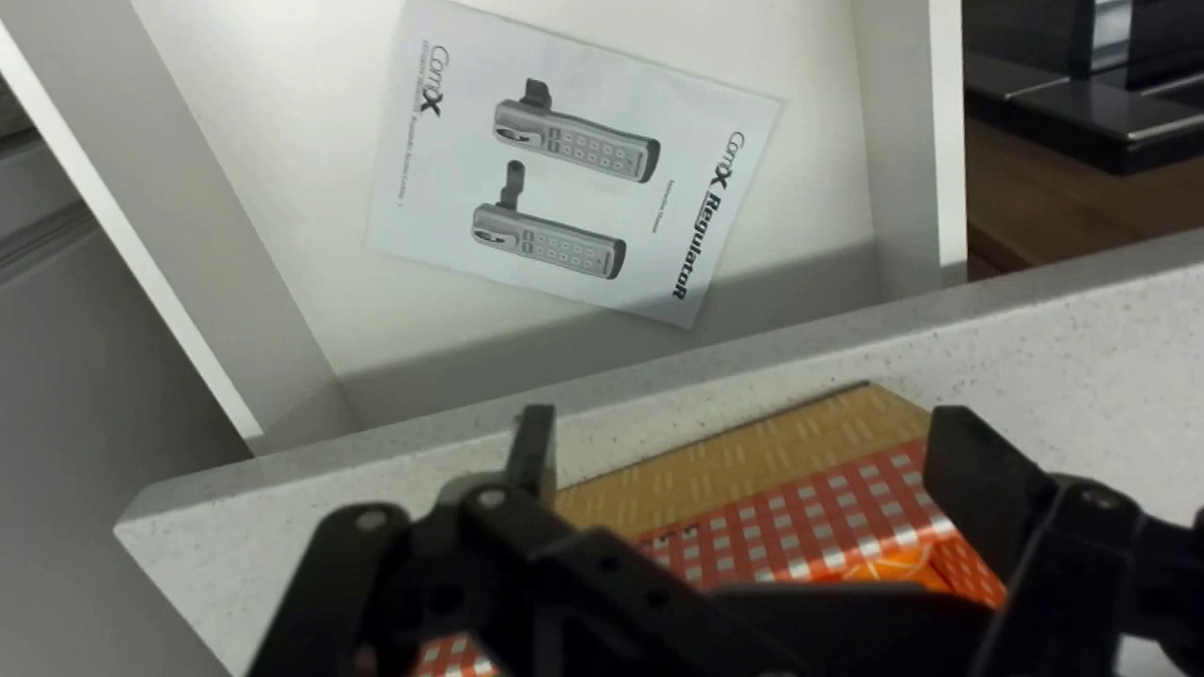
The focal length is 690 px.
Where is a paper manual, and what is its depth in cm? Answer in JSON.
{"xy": [570, 156], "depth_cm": 39.5}
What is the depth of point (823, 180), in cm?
40.4
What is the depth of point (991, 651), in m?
0.074
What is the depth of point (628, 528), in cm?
25.5
